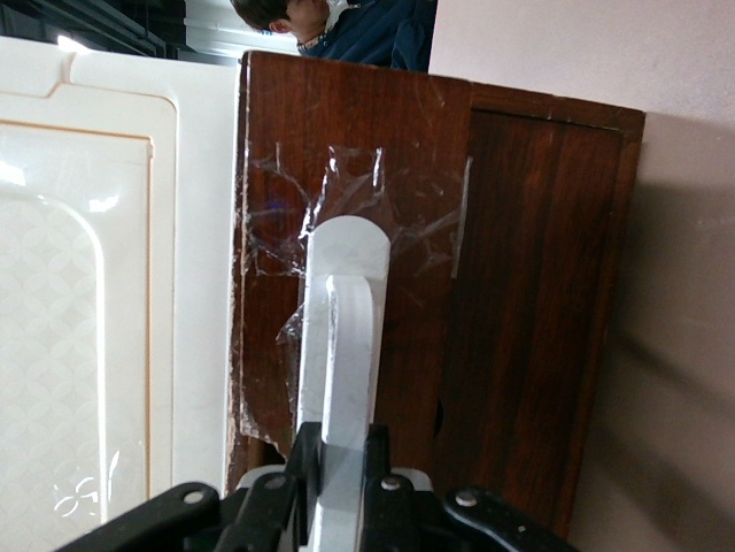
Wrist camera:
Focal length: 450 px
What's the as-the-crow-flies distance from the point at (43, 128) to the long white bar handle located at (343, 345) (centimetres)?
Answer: 18.1 centimetres
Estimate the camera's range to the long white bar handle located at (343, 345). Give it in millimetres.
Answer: 135 millimetres
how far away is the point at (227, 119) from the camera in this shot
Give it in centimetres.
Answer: 21.2 centimetres
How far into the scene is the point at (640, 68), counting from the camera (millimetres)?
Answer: 241 millimetres
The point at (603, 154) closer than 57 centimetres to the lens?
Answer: Yep
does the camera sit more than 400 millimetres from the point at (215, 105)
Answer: Nope
